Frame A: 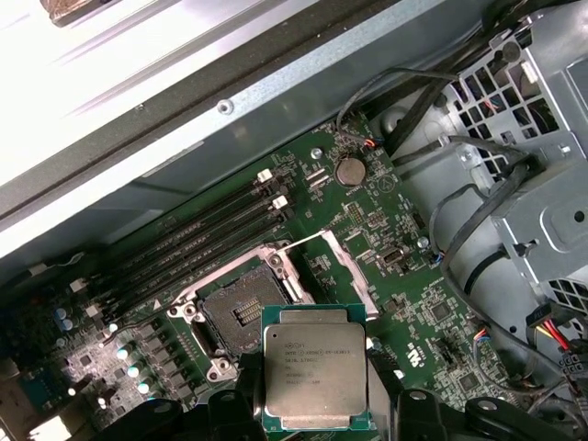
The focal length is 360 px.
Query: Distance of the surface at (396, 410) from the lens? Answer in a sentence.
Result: The range from the camera to the surface at (396, 410) is 10.3 centimeters.
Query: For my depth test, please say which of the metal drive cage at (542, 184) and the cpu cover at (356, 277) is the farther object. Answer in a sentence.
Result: Between the metal drive cage at (542, 184) and the cpu cover at (356, 277), the more distant from the lens is the cpu cover.
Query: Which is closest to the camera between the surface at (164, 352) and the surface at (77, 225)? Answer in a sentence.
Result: When the surface at (164, 352) and the surface at (77, 225) are compared by distance to the camera, the closer is the surface at (77, 225).
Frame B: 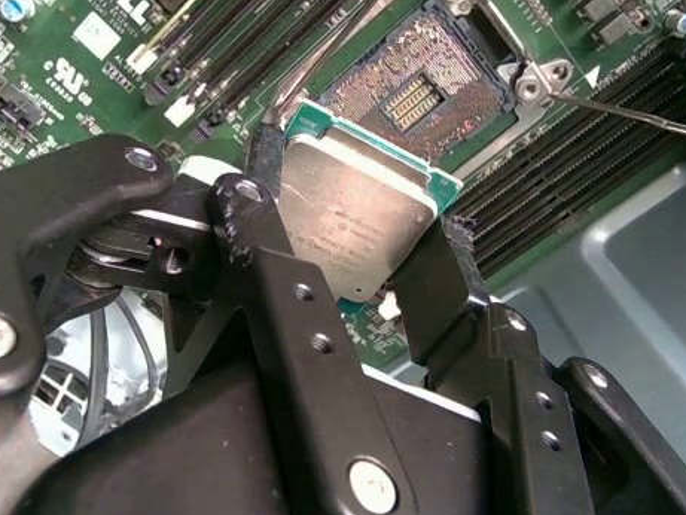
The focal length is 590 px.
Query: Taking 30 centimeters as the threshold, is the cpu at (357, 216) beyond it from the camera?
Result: No
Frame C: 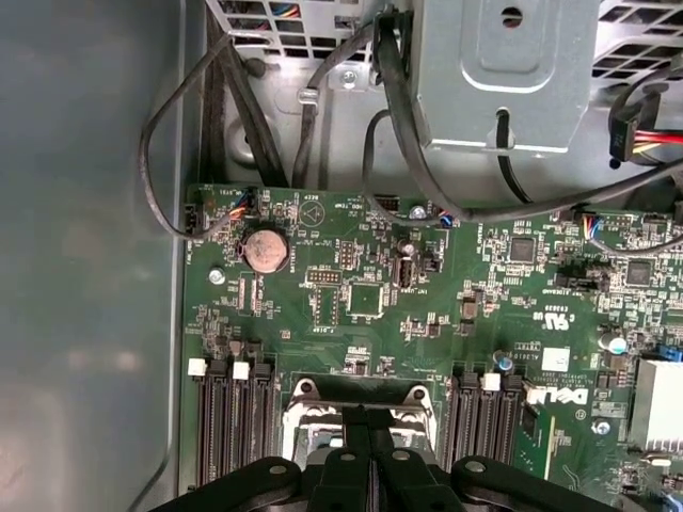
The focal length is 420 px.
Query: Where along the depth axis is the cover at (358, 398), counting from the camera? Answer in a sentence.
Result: Measured from the camera, the cover at (358, 398) is 21.0 centimeters away.
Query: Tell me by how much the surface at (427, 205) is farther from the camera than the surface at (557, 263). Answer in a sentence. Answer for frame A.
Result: The depth of the surface at (427, 205) exceeds that of the surface at (557, 263) by 9.4 centimeters.
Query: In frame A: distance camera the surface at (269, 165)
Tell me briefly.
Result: The scene depth at the surface at (269, 165) is 26.0 centimeters.
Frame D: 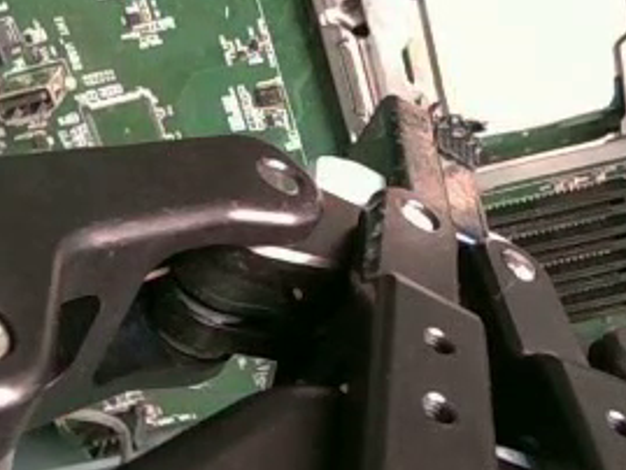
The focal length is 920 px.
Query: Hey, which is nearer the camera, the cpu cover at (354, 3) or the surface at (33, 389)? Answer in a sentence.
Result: Comparing the cpu cover at (354, 3) and the surface at (33, 389), the smaller distance from the camera belongs to the surface at (33, 389).
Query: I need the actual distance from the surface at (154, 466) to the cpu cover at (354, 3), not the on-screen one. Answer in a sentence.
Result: distance from the surface at (154, 466) to the cpu cover at (354, 3) is roughly 14.2 centimeters
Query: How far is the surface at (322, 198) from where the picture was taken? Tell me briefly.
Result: The scene depth at the surface at (322, 198) is 12.4 centimeters.
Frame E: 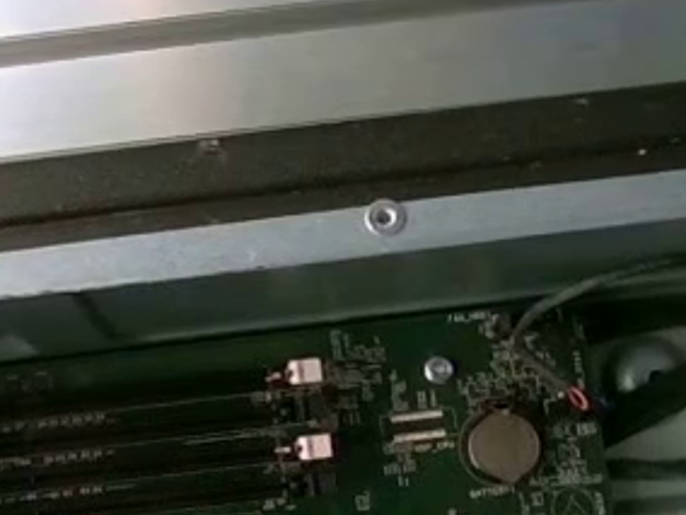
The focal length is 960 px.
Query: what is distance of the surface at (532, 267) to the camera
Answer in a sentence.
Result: The distance from the camera to the surface at (532, 267) comes out to 24.0 centimeters.
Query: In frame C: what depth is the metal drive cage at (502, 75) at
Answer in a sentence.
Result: The range from the camera to the metal drive cage at (502, 75) is 11.6 centimeters.
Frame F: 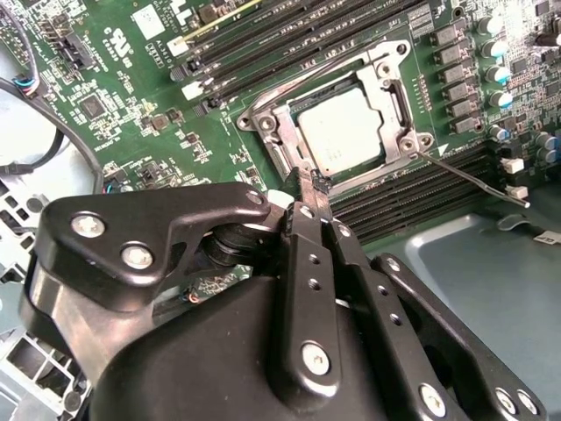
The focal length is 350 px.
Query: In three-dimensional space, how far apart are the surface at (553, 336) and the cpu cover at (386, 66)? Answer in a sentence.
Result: distance from the surface at (553, 336) to the cpu cover at (386, 66) is roughly 15.2 centimeters
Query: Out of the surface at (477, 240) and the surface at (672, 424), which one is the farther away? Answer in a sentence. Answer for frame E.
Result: Out of the surface at (477, 240) and the surface at (672, 424), the one further from the camera is the surface at (672, 424).
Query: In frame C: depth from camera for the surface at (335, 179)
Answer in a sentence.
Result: Seen from the camera, the surface at (335, 179) lies at a depth of 21.5 centimeters.
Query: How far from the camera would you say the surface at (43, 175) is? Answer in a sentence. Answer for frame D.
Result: Seen from the camera, the surface at (43, 175) lies at a depth of 9.3 centimeters.
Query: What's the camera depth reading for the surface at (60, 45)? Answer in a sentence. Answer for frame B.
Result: Along the camera's viewing axis, the surface at (60, 45) is 20.2 centimeters out.
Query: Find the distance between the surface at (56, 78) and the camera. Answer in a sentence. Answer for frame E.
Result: The z-distance from the camera to the surface at (56, 78) is 29.5 centimeters.
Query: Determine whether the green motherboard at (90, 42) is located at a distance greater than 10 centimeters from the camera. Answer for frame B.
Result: Yes
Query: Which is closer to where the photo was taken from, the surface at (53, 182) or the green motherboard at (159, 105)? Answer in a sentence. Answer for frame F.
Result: For the surface at (53, 182) versus the green motherboard at (159, 105), closer to the camera is the green motherboard at (159, 105).
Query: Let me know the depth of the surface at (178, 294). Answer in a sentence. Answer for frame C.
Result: The z-distance from the camera to the surface at (178, 294) is 20.5 centimeters.
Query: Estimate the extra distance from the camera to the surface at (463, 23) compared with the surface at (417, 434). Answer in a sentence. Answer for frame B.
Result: The distance from the camera to the surface at (463, 23) minus the distance to the surface at (417, 434) comes out to 11.9 centimeters.
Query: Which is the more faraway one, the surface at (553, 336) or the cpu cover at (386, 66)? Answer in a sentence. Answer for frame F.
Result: When the surface at (553, 336) and the cpu cover at (386, 66) are compared by camera distance, the farther is the cpu cover at (386, 66).
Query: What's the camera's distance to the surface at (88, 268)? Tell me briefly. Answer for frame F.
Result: The surface at (88, 268) sits 6.6 centimeters from the camera.
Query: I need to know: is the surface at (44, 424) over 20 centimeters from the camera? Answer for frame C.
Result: No
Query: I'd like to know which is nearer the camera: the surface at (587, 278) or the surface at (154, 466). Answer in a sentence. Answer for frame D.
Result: Of the surface at (587, 278) and the surface at (154, 466), the lower depth value goes to the surface at (154, 466).
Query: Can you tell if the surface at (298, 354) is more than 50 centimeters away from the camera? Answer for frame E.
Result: No
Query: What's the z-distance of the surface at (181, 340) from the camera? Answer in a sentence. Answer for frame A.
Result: The estimated depth of the surface at (181, 340) from the camera is 26.3 centimeters.
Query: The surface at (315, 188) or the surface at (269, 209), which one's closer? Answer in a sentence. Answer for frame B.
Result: Weighing the surface at (269, 209) against the surface at (315, 188) for camera distance, the nearer is the surface at (269, 209).
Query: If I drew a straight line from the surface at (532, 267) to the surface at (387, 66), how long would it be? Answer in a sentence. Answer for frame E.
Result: The direct distance between the surface at (532, 267) and the surface at (387, 66) works out to 9.7 centimeters.
